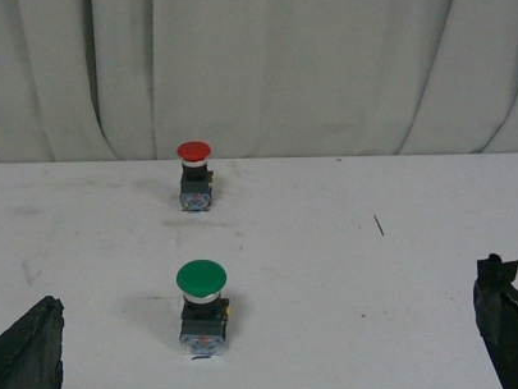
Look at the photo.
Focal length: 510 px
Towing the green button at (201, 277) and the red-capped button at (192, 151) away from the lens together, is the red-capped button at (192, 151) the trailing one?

No

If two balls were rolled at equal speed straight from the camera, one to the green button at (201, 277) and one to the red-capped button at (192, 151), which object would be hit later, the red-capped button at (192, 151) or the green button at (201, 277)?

The red-capped button

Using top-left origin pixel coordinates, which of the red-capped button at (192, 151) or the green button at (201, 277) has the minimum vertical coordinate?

The red-capped button

